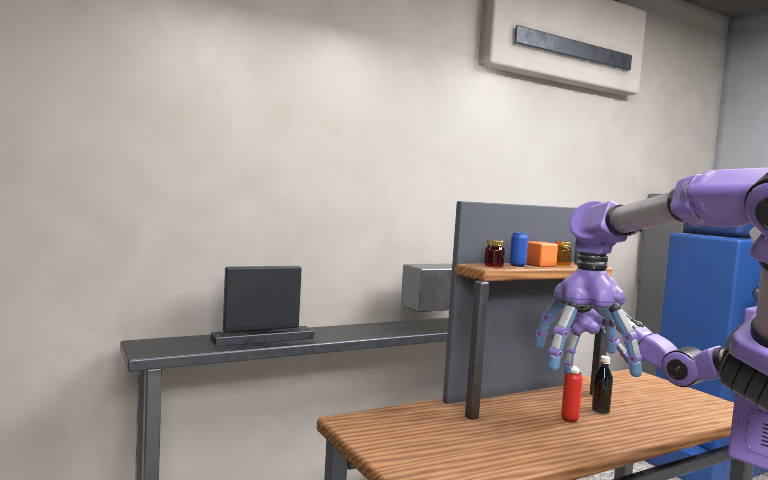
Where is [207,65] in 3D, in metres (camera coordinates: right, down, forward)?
(-0.787, -0.778, 2.559)

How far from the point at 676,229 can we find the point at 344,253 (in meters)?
2.362

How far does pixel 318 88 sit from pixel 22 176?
4.380ft

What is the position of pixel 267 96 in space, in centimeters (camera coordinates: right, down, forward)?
(-55.0, -67.7, 270.8)

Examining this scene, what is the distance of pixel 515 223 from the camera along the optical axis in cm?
213.8

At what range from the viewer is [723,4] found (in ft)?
13.680

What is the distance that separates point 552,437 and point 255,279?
1.399 m

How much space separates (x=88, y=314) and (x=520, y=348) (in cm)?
178.9

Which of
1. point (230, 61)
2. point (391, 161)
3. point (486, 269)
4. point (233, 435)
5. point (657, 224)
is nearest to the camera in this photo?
point (657, 224)

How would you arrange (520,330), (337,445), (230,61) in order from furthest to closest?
1. (230,61)
2. (520,330)
3. (337,445)

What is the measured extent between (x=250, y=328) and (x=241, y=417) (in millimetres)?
540

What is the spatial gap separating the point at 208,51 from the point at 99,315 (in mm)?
1243

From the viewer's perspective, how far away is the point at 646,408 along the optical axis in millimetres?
2145

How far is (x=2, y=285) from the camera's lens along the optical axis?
2.260m

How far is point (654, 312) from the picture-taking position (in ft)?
13.179

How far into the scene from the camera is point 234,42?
8.554 ft

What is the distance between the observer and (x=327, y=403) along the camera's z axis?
303.4 centimetres

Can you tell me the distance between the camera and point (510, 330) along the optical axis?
218.0 centimetres

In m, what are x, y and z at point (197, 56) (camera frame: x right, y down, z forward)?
(-0.823, -0.810, 2.534)

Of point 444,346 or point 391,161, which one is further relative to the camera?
point 444,346

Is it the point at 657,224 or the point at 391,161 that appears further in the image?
the point at 391,161

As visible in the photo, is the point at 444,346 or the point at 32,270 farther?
the point at 444,346

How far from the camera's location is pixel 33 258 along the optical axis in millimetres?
2303
